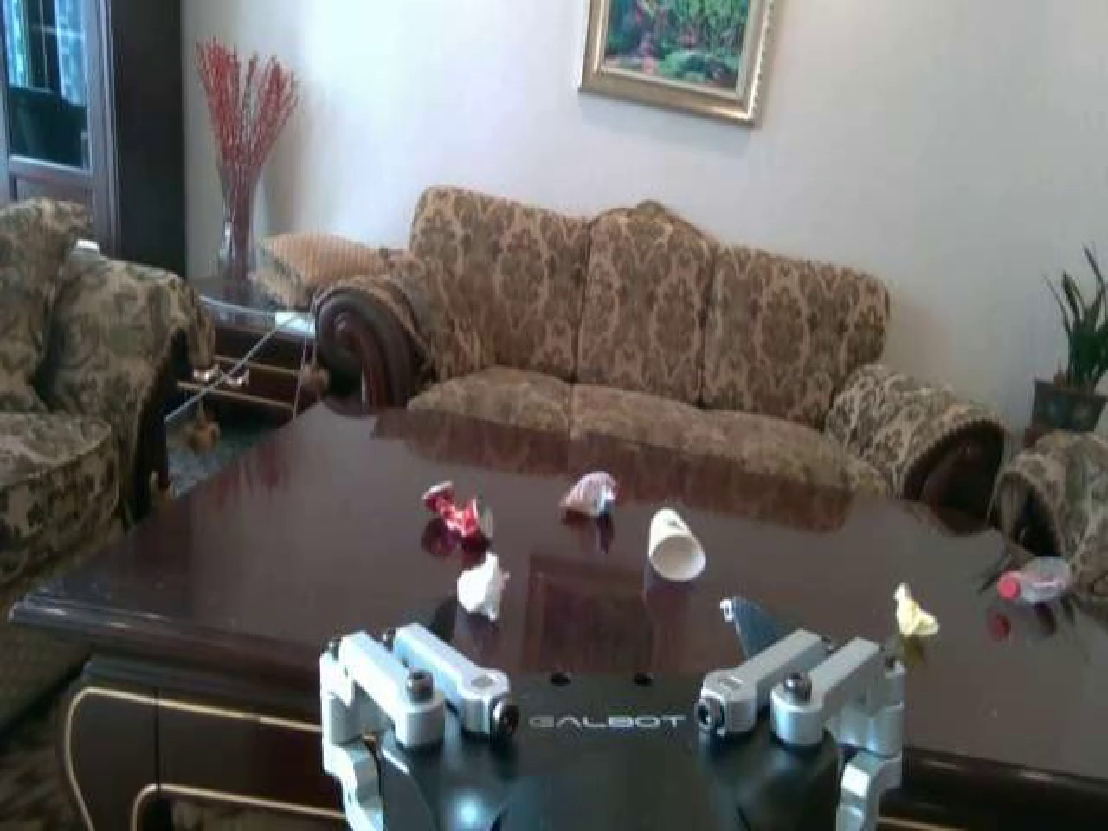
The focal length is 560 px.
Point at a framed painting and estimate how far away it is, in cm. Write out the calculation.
Pixel: (689, 56)
Endpoints: (588, 42), (766, 63)
Size in pixels = √((766 - 588)² + (63 - 42)²) = 179 px
True size ≈ 80.3 cm
Distance from the camera = focal length · true size / size in pixels = 560 · 80.3 / 179 = 251.2 cm
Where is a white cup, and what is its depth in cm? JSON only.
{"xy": [676, 553], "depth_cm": 88.2}
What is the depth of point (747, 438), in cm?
196.5
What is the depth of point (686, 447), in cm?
181.2
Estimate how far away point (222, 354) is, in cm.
192.2
